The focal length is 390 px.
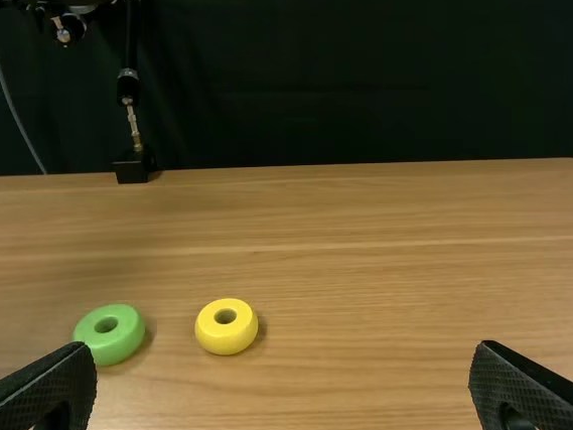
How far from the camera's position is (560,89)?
0.68 meters

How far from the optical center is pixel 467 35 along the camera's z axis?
0.64 m

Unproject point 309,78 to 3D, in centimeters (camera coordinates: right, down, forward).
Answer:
(3.9, -23.4, 67.1)

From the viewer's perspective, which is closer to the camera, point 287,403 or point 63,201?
point 287,403

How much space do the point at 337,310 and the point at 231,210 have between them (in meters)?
0.22

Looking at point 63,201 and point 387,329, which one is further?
point 63,201

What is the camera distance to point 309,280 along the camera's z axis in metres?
0.38

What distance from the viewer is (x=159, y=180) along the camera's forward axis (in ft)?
1.94

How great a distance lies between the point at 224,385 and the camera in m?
0.27

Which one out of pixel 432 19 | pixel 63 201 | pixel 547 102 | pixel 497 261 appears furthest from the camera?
pixel 547 102

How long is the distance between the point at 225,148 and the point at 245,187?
204 millimetres

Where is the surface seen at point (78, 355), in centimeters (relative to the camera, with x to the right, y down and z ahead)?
(-4.8, 3.2, 8.7)

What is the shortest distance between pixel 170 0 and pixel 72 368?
26.18 inches

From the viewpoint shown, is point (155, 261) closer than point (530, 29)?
Yes

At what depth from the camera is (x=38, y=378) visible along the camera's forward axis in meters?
0.07

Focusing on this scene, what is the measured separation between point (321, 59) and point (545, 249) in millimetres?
440

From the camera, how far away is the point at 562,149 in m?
0.73

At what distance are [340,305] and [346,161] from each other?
44.6 centimetres

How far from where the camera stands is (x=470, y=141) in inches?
28.54

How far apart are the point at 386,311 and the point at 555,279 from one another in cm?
17.1

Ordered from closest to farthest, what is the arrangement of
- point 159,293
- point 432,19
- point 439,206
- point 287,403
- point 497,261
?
point 287,403 < point 159,293 < point 497,261 < point 439,206 < point 432,19

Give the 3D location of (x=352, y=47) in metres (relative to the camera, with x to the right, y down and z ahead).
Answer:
(0.109, -0.275, 0.647)

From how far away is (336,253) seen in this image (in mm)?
413
